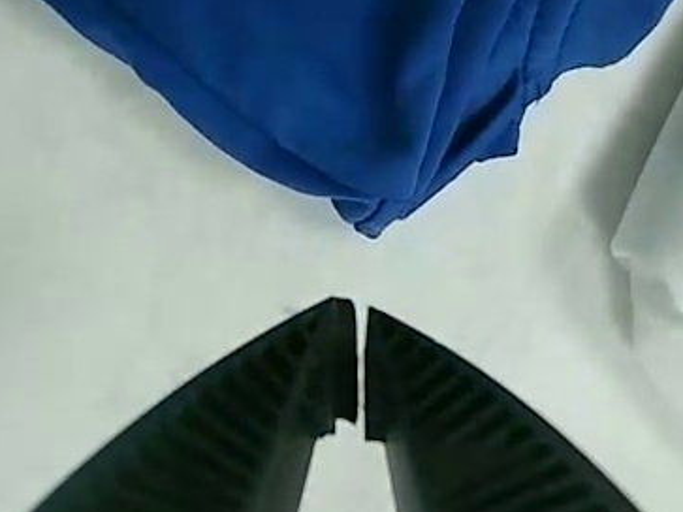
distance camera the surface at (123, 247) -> About 202 mm
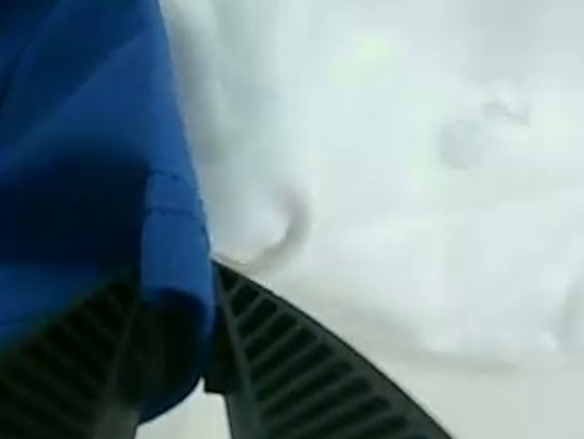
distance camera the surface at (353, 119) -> About 202 mm
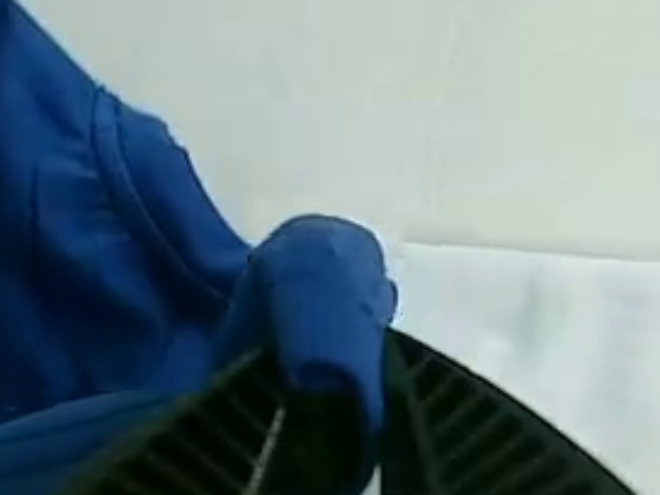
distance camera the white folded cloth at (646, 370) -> About 318 mm
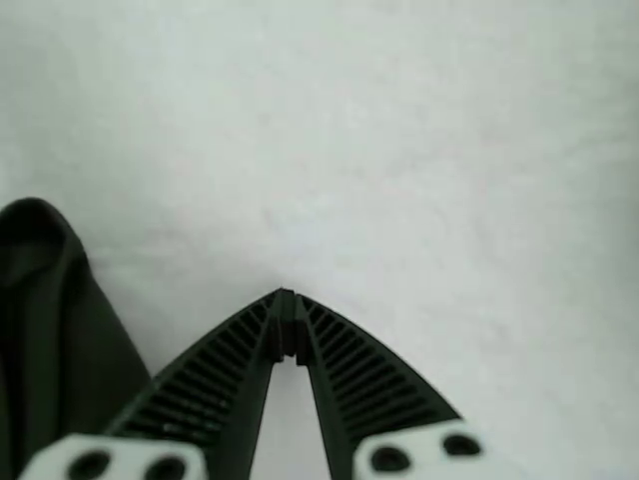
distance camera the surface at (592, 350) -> About 139 mm
